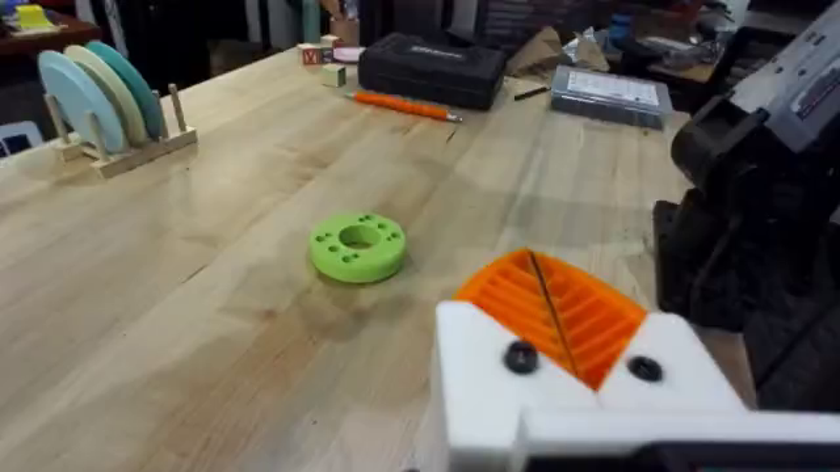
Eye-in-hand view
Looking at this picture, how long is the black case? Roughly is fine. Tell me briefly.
23 cm.
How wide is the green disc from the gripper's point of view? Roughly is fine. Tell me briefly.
Around 8 cm across.
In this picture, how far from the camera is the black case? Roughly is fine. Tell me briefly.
It's about 77 cm away.
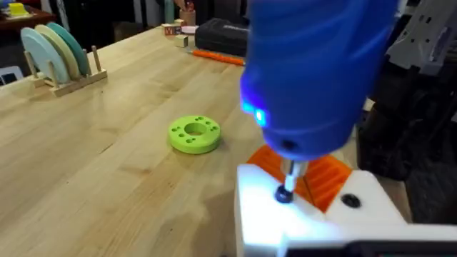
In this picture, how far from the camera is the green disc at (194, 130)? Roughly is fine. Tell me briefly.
It's about 46 cm away.
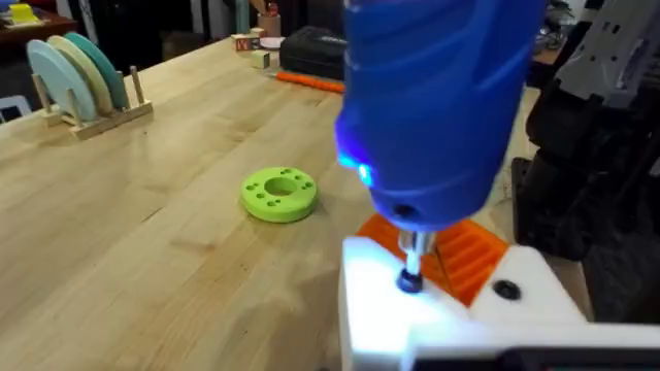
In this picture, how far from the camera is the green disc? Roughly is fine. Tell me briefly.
It's about 46 cm away.
